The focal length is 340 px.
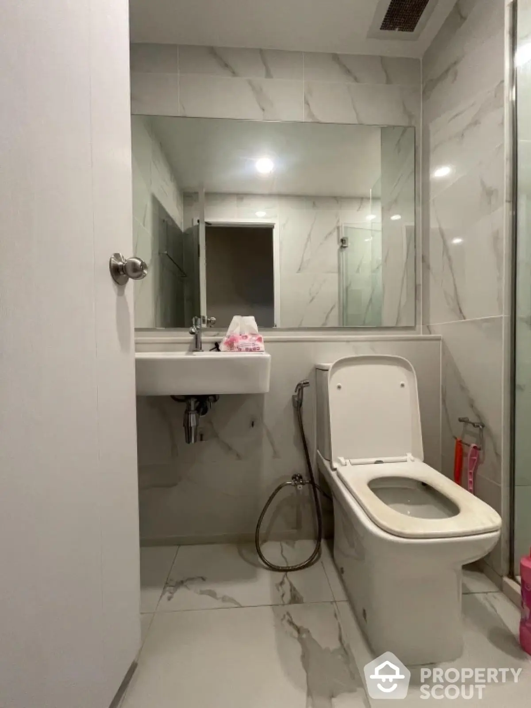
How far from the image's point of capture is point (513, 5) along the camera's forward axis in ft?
3.61

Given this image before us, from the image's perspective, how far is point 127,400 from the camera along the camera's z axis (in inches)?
31.6

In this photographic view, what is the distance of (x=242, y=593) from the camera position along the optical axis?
3.78 feet

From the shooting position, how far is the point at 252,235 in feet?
5.06

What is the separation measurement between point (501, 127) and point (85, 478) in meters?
1.58

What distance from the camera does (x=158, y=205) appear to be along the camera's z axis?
1.52 meters

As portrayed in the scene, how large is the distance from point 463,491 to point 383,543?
14.9 inches

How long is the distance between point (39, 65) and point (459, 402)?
153cm

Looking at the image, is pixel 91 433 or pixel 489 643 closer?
pixel 91 433

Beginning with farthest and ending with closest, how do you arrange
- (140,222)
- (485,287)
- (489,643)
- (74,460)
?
(140,222) → (485,287) → (489,643) → (74,460)

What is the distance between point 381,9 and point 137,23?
99 cm

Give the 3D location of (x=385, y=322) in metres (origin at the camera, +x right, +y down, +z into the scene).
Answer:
(0.56, -0.15, 1.59)

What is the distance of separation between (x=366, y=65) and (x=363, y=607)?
215 cm

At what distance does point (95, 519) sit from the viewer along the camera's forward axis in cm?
66

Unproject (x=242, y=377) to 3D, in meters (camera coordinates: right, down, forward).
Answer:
(-0.08, 0.08, 1.10)

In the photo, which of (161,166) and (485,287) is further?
(161,166)

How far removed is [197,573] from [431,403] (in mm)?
1165

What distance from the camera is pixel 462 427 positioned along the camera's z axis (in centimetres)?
133

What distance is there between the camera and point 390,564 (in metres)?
0.86

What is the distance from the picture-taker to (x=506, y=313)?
1127 millimetres

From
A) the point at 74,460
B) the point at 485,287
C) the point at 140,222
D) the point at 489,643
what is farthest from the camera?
the point at 140,222

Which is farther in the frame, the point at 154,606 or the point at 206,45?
the point at 206,45

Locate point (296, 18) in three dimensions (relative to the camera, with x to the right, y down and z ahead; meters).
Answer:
(0.13, -1.38, 1.39)
